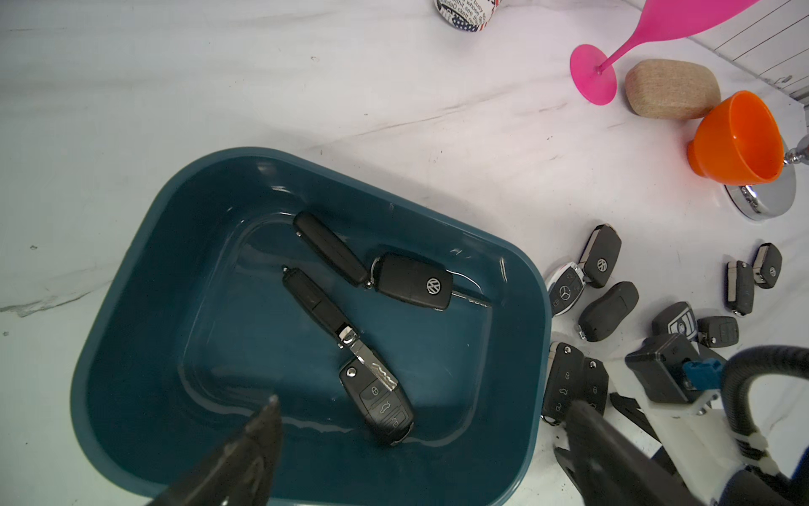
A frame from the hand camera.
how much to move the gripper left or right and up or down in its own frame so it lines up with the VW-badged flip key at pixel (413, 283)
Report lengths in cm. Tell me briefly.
You'd move 0.3 cm left and 3.0 cm down.
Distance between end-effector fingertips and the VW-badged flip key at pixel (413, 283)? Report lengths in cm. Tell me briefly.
I'd put it at 12.8 cm.
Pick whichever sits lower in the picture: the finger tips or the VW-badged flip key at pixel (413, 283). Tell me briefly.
The finger tips are lower in the picture.
